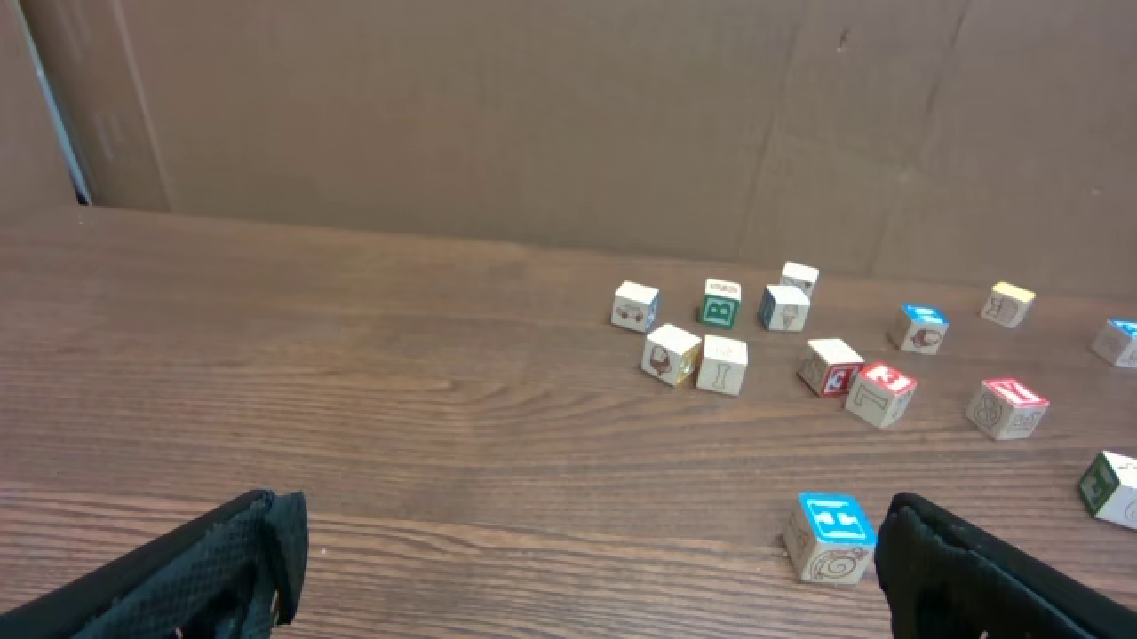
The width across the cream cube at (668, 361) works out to 4.1 cm.
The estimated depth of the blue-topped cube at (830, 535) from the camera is 27.6 cm.
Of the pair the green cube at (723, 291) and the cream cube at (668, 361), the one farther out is the green cube.
